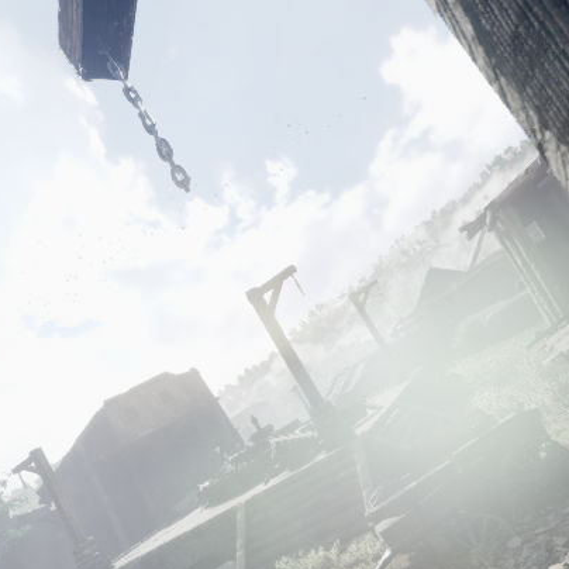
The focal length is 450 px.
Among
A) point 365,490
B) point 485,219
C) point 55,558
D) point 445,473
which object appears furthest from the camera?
point 55,558

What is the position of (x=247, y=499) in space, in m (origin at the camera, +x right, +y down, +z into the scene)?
(-0.94, 5.61, 11.19)

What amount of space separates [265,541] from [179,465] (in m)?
22.4

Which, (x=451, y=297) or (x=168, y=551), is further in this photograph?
(x=451, y=297)

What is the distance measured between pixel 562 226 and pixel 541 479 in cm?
1384

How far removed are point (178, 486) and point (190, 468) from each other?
1419 millimetres

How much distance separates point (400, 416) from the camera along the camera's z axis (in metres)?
12.7

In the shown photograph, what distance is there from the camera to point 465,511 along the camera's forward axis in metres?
6.58

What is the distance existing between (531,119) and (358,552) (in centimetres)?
903

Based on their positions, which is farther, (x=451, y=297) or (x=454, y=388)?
(x=451, y=297)

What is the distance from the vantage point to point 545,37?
58cm

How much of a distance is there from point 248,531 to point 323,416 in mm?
3371

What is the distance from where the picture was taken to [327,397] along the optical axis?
1512 inches

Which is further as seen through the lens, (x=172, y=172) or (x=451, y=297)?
(x=451, y=297)

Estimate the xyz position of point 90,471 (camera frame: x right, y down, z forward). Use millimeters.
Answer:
(-12356, 12178, 28860)

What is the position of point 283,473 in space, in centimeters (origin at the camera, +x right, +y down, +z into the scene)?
(1, 562, 1270)

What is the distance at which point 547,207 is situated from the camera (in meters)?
17.0

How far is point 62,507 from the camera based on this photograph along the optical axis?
14948 millimetres

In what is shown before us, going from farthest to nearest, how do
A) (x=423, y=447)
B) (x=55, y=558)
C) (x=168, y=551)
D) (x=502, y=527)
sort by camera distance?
1. (x=55, y=558)
2. (x=168, y=551)
3. (x=423, y=447)
4. (x=502, y=527)

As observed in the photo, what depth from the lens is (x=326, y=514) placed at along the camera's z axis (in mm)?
9485

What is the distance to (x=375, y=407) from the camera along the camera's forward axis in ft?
46.7

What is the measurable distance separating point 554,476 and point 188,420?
95.6 feet

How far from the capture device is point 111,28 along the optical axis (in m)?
1.87
